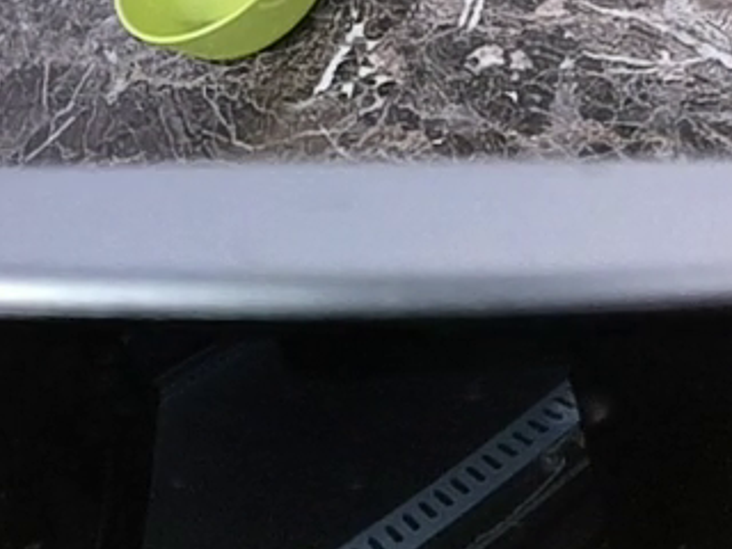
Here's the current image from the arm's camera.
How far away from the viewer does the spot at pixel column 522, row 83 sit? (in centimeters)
I'd say 30.3 cm.
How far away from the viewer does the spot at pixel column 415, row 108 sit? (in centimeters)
I'd say 32.1 cm.
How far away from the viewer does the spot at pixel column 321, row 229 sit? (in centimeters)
I'd say 4.2 cm.
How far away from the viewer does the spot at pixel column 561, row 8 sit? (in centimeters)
I'd say 30.4 cm.
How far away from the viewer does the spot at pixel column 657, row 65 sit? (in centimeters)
I'd say 28.0 cm.
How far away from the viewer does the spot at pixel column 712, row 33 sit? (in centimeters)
I'd say 27.3 cm.
